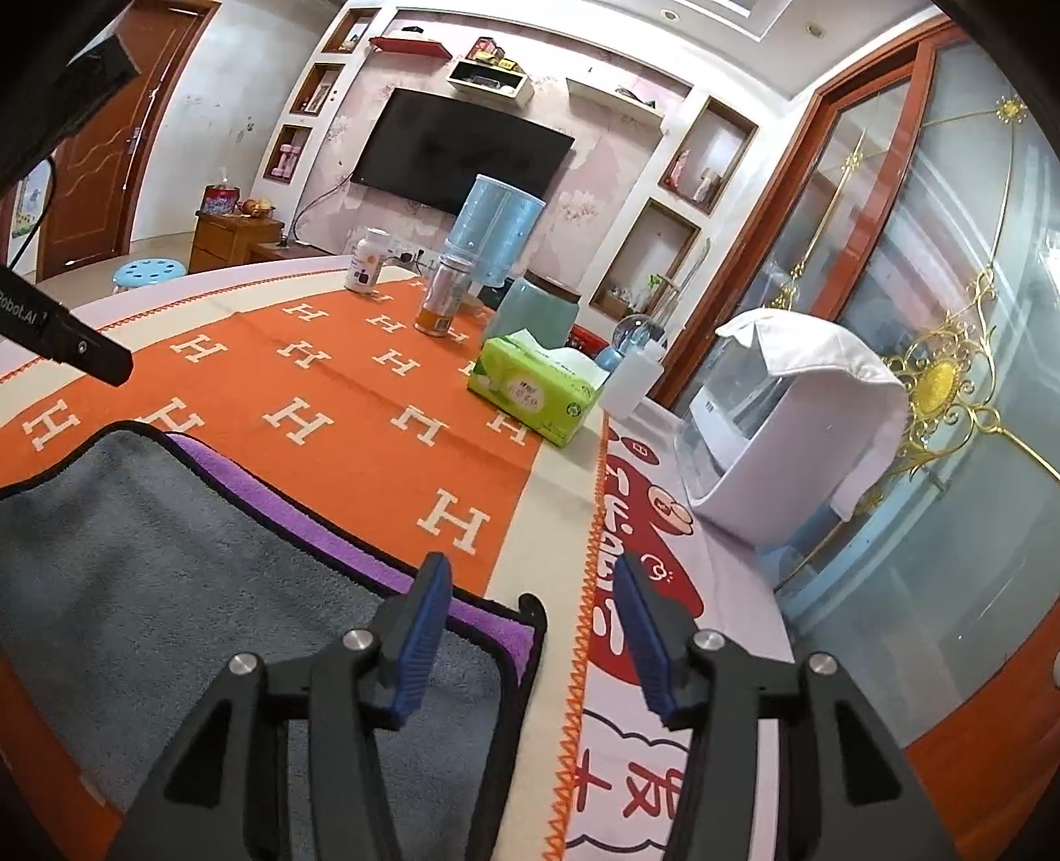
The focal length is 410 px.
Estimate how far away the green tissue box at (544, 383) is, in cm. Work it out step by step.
Physical size ≈ 13.5 cm
Endpoints: (483, 344), (587, 411)
Apparent size = √((587 - 483)² + (411 - 344)²) = 124 px
Distance = focal length × physical size / apparent size = 410 × 13.5 / 124 = 44.6 cm
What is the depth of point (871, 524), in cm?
44.4
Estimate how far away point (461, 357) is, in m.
0.52
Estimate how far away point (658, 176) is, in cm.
151.3
